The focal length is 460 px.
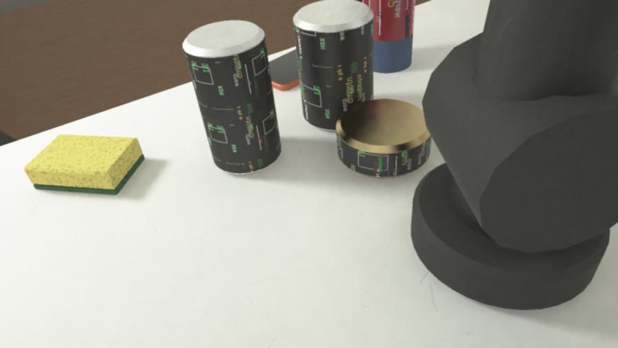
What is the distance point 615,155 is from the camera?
22.6 centimetres

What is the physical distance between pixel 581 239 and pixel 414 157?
150 millimetres

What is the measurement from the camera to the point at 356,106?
43.1 cm

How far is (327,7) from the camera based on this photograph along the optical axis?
430 mm

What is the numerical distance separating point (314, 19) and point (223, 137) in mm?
132

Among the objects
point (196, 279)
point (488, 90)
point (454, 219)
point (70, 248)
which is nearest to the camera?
point (488, 90)

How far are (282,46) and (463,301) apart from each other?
8.848 feet

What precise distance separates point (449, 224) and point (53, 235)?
1.029 feet

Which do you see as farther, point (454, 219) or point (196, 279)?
point (196, 279)

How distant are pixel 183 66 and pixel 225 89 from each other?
8.306ft

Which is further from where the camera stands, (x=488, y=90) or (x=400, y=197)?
(x=400, y=197)

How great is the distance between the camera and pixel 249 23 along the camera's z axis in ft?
1.250

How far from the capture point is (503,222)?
248 millimetres

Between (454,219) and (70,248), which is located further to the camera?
(70,248)

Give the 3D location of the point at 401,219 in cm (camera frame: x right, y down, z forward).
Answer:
(7.3, 3.5, 36.0)

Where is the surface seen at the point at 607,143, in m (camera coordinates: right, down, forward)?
(0.143, -0.015, 0.221)

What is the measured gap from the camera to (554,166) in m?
0.227

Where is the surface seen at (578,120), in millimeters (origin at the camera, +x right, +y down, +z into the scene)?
(123, -25, 210)

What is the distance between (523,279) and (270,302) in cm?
15.9

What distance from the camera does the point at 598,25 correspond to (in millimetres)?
199

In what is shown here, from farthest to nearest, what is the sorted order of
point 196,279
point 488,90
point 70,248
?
point 70,248, point 196,279, point 488,90

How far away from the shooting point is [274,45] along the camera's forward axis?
2.856 m

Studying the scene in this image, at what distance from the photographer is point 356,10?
16.39 inches
